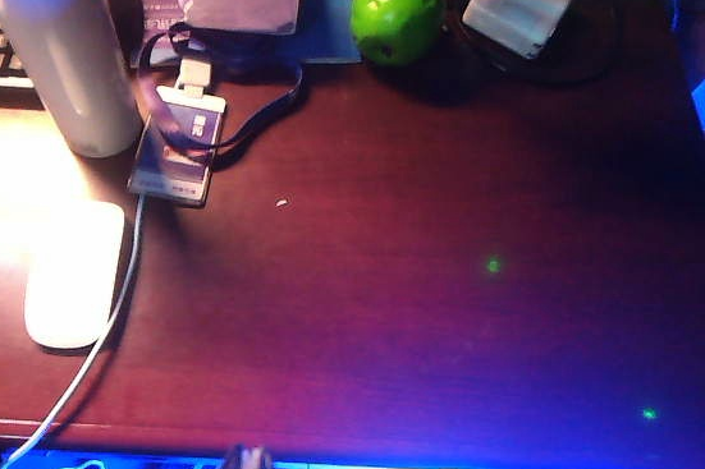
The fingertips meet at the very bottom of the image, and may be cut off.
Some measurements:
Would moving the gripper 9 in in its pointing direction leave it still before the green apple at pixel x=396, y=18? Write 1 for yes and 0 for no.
1
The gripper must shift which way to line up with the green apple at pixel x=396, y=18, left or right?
right
